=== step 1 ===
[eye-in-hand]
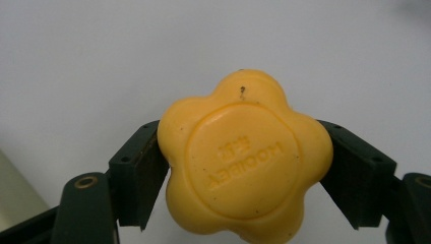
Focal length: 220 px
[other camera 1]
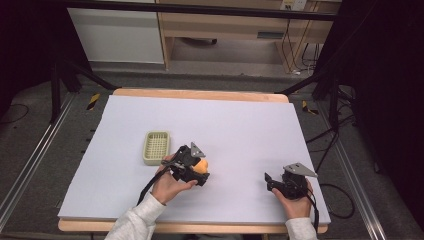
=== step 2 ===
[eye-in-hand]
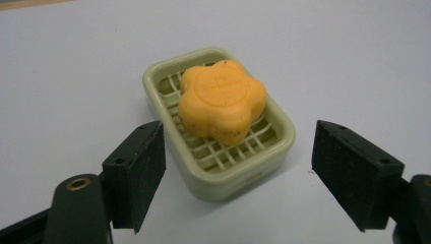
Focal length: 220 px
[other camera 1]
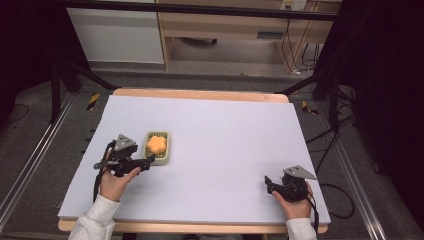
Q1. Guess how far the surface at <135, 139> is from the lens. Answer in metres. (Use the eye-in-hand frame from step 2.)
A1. 0.08

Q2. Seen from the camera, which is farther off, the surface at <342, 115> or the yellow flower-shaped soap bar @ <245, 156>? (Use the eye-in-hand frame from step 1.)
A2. surface at <342, 115>

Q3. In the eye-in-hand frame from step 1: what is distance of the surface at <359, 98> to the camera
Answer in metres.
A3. 0.16

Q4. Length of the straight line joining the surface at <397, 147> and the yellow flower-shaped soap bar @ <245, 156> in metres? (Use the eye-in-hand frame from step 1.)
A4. 0.14

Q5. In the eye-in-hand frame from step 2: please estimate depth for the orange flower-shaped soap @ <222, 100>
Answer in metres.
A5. 0.15

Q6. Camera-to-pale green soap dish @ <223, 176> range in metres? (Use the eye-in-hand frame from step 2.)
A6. 0.14

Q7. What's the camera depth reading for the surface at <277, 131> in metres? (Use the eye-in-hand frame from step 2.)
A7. 0.17

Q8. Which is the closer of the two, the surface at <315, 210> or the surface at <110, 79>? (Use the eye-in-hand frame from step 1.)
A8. surface at <315, 210>

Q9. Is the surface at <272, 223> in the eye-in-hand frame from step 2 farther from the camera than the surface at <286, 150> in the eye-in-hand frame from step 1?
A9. Yes

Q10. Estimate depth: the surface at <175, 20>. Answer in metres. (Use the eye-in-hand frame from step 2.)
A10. 0.29

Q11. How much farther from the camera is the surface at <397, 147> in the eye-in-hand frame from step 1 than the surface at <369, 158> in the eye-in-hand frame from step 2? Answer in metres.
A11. 0.08

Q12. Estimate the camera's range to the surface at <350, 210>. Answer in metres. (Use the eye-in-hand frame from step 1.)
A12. 0.07

